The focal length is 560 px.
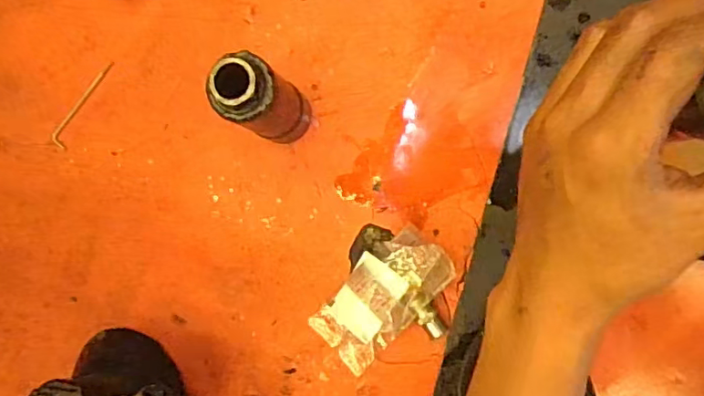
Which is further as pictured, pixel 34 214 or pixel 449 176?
pixel 34 214

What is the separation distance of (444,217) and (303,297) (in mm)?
153

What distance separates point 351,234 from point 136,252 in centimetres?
22.2

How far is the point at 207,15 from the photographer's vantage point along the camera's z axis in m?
0.547

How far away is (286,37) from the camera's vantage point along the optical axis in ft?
1.761

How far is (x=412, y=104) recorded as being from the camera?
523mm

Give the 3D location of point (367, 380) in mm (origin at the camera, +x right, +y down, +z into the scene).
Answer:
(15, 167, 516)

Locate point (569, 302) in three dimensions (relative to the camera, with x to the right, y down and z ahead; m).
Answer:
(0.092, 0.044, 0.237)

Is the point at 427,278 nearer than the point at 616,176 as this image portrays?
No

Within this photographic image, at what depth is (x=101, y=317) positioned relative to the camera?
0.570 meters

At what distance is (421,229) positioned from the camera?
1.700ft

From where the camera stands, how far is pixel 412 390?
20.27 inches

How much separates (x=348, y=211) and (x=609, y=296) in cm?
31.5

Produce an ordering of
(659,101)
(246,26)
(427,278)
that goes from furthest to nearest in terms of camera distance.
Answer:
(246,26) > (427,278) > (659,101)

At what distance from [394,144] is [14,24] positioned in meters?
0.413

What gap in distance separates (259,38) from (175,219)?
0.195m

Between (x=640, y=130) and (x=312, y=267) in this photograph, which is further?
(x=312, y=267)

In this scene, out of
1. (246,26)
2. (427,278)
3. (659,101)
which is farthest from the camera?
(246,26)

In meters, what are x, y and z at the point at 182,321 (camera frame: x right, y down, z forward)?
(-0.165, 0.120, 0.548)

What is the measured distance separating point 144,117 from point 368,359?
0.318 metres

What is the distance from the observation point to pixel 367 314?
507mm

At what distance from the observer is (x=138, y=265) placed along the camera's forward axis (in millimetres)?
568

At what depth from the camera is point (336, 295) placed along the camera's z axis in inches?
20.38
